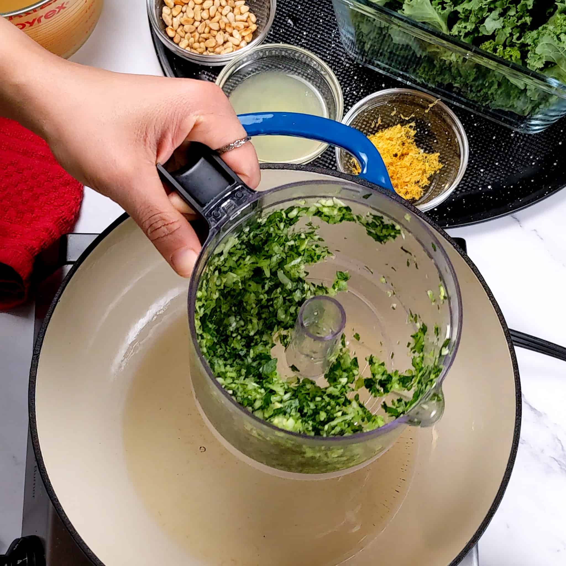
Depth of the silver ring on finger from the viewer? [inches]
18.6 inches
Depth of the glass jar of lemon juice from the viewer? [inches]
25.7 inches
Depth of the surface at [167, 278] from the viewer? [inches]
21.7 inches
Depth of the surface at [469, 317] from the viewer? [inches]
20.5 inches
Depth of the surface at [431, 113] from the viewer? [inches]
25.2 inches
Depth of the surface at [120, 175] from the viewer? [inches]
18.4 inches
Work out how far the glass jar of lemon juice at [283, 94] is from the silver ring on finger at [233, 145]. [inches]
7.5 inches
